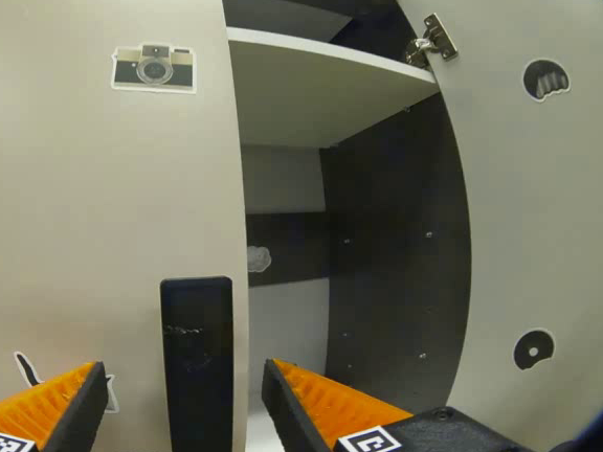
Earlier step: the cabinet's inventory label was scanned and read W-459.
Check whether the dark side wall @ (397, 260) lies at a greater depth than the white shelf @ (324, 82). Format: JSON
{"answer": true}
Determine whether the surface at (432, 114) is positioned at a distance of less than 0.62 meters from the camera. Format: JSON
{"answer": true}
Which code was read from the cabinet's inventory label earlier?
The inventory label read W-459.
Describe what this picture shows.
An open cabinet with pale doors decorated with stickers, a light shelf and a dark interior side is seen from above a gripper with black and orange fingers.
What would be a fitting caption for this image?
A robot gripper with orange fingers reaches toward an open, nearly empty cabinet.
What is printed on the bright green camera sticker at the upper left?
The camera sticker isn't bright green; it is mostly black or dark grey with a pale, beige-toned top.
